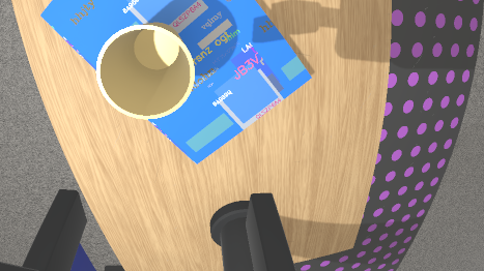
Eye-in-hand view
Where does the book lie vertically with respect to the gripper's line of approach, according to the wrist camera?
Should be 2.0 in up.
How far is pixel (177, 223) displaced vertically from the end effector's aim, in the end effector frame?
Should be 9.8 in down.
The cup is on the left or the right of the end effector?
Going by the photo, left.
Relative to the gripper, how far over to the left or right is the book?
0.5 in right, more or less.
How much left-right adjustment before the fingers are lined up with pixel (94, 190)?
Should be 5.0 in left.
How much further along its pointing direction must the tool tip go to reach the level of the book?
Something like 8.1 in.
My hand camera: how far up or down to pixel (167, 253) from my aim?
Estimate: 12.7 in down.
